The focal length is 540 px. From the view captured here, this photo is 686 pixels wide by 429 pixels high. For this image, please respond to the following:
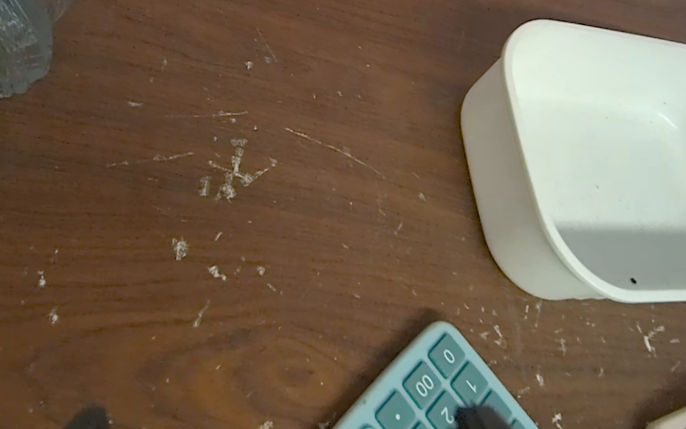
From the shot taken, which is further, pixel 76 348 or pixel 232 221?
pixel 232 221

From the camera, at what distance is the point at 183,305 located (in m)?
0.271

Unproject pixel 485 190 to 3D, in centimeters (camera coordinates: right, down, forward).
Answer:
(8.6, -1.6, 35.1)

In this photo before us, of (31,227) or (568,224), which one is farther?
(568,224)

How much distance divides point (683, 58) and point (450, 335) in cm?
26.2

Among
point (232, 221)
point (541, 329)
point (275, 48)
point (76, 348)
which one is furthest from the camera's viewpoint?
point (541, 329)

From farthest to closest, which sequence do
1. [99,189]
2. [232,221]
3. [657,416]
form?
[657,416] > [232,221] > [99,189]

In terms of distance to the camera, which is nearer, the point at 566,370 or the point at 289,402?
the point at 289,402

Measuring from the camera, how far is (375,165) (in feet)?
1.127

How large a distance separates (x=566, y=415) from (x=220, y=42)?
294mm

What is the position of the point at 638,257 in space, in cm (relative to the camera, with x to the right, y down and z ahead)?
(19.7, 2.4, 40.5)

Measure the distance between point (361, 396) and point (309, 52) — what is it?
0.195m

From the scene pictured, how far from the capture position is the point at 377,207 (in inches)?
13.22

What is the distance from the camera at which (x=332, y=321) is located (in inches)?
11.95

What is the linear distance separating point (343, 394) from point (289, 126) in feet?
0.467

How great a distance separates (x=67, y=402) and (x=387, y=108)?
0.240m

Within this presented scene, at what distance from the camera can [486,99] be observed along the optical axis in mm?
345

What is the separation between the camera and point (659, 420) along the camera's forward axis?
37.5 cm

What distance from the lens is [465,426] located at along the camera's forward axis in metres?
0.095

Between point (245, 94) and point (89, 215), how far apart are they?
112 millimetres

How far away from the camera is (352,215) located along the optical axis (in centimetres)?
32.7

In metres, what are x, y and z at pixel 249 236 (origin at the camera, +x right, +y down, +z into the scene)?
(-0.052, 0.010, 0.296)

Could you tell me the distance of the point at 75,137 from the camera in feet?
0.876
